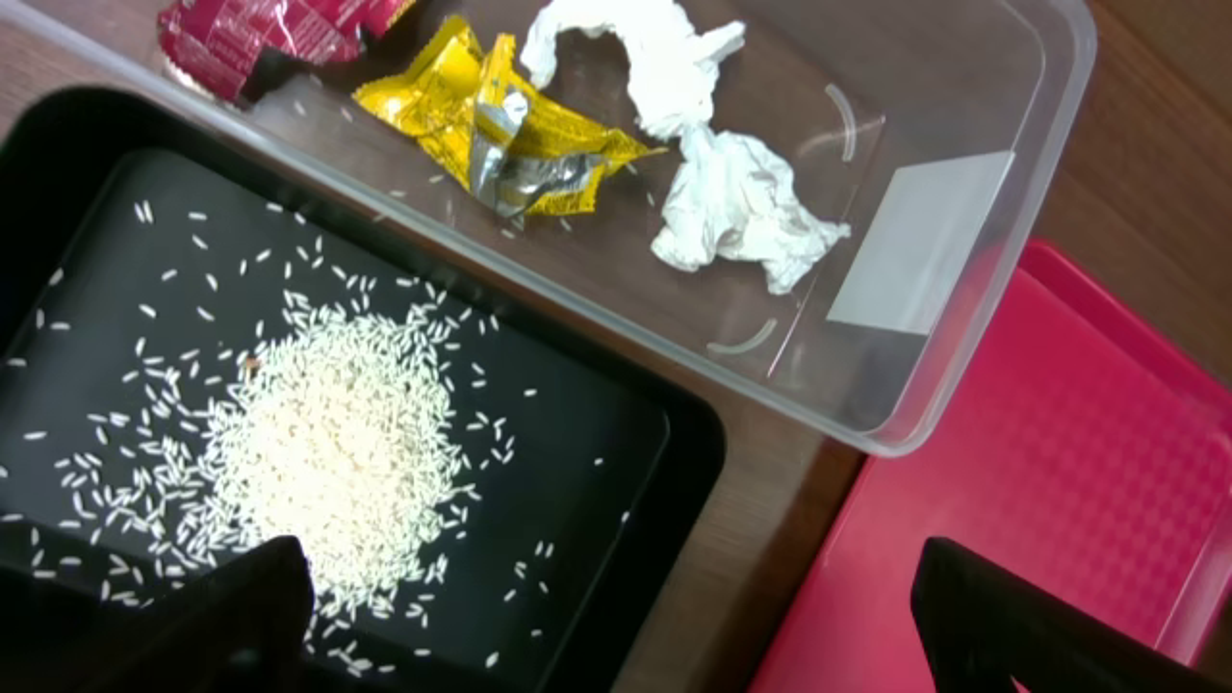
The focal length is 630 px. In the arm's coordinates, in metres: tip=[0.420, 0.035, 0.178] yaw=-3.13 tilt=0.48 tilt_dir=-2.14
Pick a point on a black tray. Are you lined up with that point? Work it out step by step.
Black tray: at (101, 153)
Spot straight below the gripper: (496, 401)
Gap right in the picture ~ -0.140 m
Gap up in the picture ~ 0.094 m
Picture right, in the arm's axes = (cos(yaw), sin(yaw)) = (cos(-3.13), sin(-3.13)) = (-1.000, -0.012)
Picture up, in the arm's axes = (-sin(yaw), cos(yaw)) = (0.012, -1.000)
Move = gap right * picture right + gap up * picture up = -0.140 * (-1.000, -0.012) + 0.094 * (0.012, -1.000) = (0.141, -0.092) m
Goal = tip + move = (0.420, 0.035) + (0.141, -0.092) = (0.561, -0.057) m
Length of the move = sqrt(0.141**2 + (-0.092)**2) = 0.168 m
Lined up (within 0.02 m)? 0.168 >= 0.02, so no
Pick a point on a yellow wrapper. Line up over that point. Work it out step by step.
Yellow wrapper: at (451, 99)
Spot straight below the gripper: (496, 401)
Gap right in the picture ~ -0.020 m
Gap up in the picture ~ 0.123 m
Picture right, in the arm's axes = (cos(yaw), sin(yaw)) = (cos(-3.13), sin(-3.13)) = (-1.000, -0.012)
Picture up, in the arm's axes = (-sin(yaw), cos(yaw)) = (0.012, -1.000)
Move = gap right * picture right + gap up * picture up = -0.020 * (-1.000, -0.012) + 0.123 * (0.012, -1.000) = (0.021, -0.123) m
Goal = tip + move = (0.420, 0.035) + (0.021, -0.123) = (0.441, -0.088) m
Length of the move = sqrt(0.021**2 + (-0.123)**2) = 0.125 m
Lined up already (within 0.02 m)? 0.125 >= 0.02, so no
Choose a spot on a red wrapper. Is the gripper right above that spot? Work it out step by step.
Red wrapper: at (216, 31)
Spot straight below the gripper: (496, 401)
Gap right in the picture ~ -0.098 m
Gap up in the picture ~ 0.135 m
Picture right, in the arm's axes = (cos(yaw), sin(yaw)) = (cos(-3.13), sin(-3.13)) = (-1.000, -0.012)
Picture up, in the arm's axes = (-sin(yaw), cos(yaw)) = (0.012, -1.000)
Move = gap right * picture right + gap up * picture up = -0.098 * (-1.000, -0.012) + 0.135 * (0.012, -1.000) = (0.100, -0.134) m
Goal = tip + move = (0.420, 0.035) + (0.100, -0.134) = (0.520, -0.099) m
Length of the move = sqrt(0.100**2 + (-0.134)**2) = 0.167 m
Lined up (within 0.02 m)? 0.167 >= 0.02, so no
